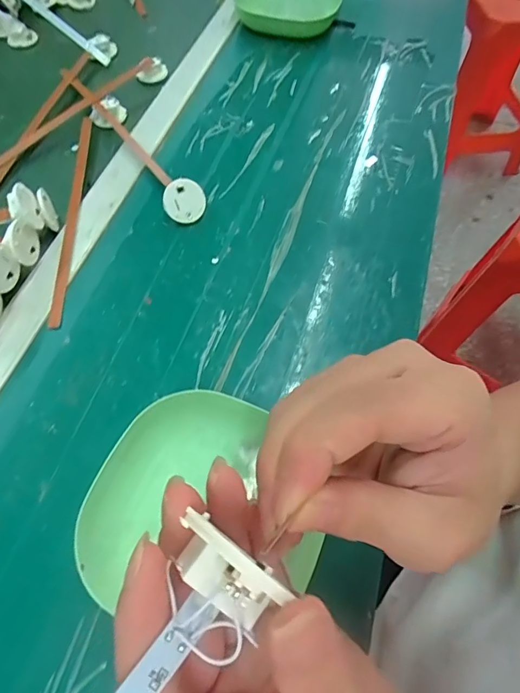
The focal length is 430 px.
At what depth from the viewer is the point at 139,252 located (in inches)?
15.72

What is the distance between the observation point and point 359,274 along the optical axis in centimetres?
39.2

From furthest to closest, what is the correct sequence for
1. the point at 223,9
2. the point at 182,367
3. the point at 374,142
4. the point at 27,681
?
1. the point at 223,9
2. the point at 374,142
3. the point at 182,367
4. the point at 27,681

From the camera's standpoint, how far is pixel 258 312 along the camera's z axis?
370 mm

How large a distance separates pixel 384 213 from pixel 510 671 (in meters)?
0.373

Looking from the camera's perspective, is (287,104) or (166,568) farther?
(287,104)

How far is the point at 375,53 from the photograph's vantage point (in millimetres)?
569

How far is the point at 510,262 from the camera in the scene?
2.617 feet

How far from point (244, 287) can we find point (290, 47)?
412 mm

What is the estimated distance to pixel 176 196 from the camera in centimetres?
40.7

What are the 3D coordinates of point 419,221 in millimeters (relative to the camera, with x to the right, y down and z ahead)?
(156, -123, 422)

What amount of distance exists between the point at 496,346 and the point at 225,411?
44.98 inches

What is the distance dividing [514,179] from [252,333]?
166.5 centimetres

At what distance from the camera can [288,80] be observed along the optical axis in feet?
1.716

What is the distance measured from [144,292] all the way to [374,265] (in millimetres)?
209

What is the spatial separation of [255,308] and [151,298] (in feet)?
0.300

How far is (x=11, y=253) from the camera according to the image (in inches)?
13.95

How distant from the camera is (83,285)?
1.251 ft

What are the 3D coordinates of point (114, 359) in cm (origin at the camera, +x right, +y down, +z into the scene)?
(-11.7, 1.1, 34.5)

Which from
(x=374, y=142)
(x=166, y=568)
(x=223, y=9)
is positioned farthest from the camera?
(x=223, y=9)

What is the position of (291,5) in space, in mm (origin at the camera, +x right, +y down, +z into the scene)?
(50, -548, 694)

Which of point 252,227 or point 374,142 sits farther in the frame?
point 374,142
